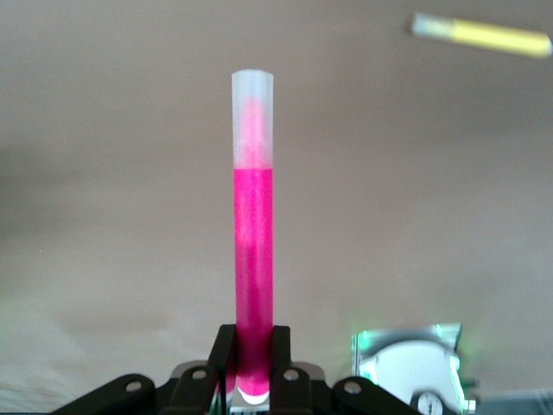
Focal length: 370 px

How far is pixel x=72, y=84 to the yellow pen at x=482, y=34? 15.9in
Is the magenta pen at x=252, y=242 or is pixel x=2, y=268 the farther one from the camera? pixel x=2, y=268
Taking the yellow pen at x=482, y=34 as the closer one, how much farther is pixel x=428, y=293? 9.1in
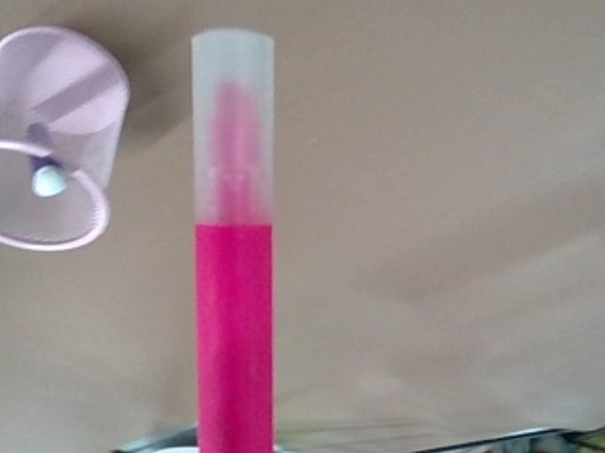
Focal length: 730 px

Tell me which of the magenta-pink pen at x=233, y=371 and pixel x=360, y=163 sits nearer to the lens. the magenta-pink pen at x=233, y=371
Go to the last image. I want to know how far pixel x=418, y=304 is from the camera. 25.2in
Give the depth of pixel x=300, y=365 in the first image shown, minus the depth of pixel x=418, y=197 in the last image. -15.8in
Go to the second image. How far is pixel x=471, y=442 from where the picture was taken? 34.9in
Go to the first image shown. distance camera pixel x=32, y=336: 25.8in
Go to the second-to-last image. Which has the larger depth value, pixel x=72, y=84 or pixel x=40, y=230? pixel x=40, y=230
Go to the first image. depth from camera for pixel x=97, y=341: 26.2in
